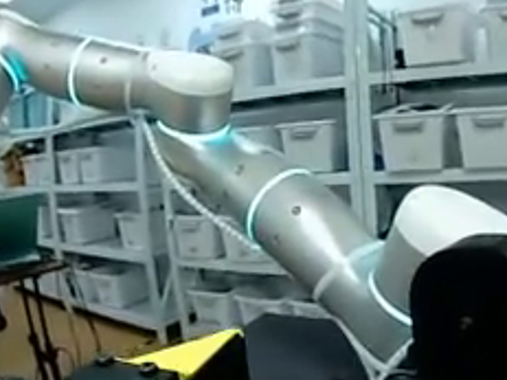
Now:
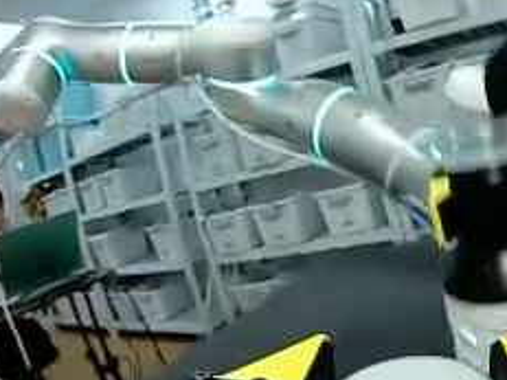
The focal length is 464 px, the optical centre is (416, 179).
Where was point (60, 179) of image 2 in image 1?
[42, 143]
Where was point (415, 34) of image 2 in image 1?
[417, 71]
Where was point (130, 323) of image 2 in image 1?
[85, 303]
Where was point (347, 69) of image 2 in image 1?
[341, 94]
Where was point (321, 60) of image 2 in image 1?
[316, 80]
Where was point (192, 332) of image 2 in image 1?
[143, 326]
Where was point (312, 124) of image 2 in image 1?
[249, 205]
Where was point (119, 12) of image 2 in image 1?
out of view
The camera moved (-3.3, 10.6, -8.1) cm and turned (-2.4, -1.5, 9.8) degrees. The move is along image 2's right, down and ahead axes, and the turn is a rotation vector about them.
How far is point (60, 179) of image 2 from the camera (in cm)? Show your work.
Same point in image 1: (42, 143)
Lens distortion: too large to triangulate
Depth ≈ 285.1 cm
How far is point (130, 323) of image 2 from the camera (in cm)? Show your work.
Same point in image 1: (85, 303)
Lens distortion: too large to triangulate
Depth ≈ 269.0 cm
